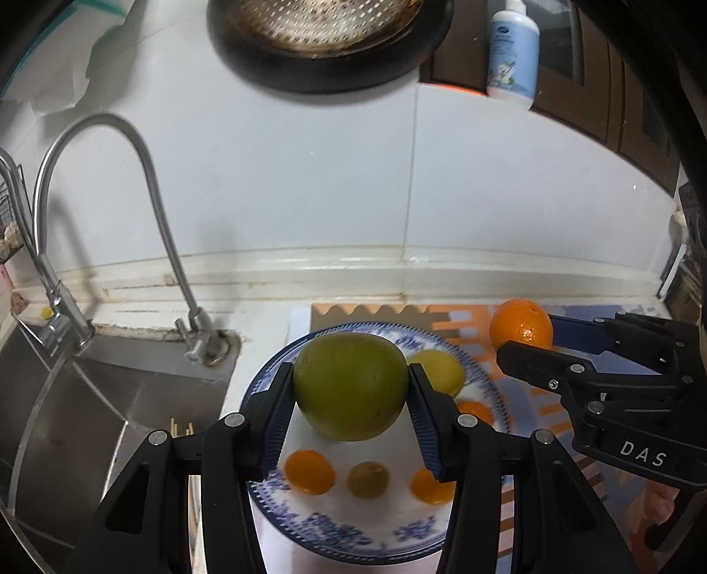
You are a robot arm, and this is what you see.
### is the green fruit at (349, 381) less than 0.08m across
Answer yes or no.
Yes.

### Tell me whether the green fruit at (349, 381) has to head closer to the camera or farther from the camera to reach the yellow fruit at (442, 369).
Farther.

